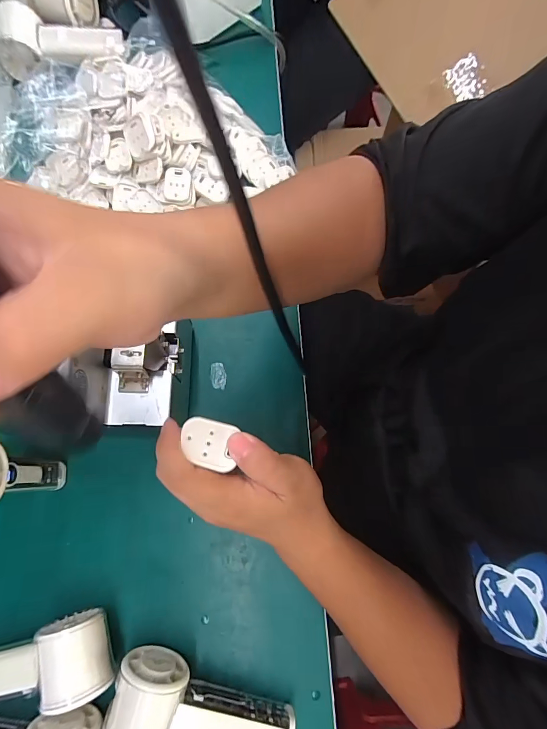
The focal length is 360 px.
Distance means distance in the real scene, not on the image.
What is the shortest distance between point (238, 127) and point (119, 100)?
0.144 metres

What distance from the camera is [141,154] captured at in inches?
16.91

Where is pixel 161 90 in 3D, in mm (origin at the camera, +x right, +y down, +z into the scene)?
(-133, -315, 451)

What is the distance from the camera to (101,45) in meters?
0.473

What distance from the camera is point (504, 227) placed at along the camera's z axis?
0.762 ft

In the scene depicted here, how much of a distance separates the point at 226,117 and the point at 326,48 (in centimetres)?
56.9

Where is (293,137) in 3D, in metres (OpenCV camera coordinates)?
(0.048, -0.599, 1.040)

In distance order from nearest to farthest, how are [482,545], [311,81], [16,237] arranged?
[16,237]
[482,545]
[311,81]

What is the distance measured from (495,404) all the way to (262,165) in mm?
373

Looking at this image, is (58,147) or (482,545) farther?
(58,147)

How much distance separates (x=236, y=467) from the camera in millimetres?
215

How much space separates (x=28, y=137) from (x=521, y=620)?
60.0 cm

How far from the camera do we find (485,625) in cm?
21.0

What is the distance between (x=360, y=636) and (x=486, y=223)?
0.310 metres

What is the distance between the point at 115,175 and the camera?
42.6cm

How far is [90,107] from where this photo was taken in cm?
44.2

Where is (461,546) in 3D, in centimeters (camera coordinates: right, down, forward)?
(12.4, 12.3, 23.0)

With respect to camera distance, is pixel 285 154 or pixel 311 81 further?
pixel 311 81

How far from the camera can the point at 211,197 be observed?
436mm

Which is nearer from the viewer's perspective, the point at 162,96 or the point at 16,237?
the point at 16,237

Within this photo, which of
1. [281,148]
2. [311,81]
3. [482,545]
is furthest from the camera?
[311,81]

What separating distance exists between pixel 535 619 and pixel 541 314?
16.5cm

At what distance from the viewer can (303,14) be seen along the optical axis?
2.605 ft
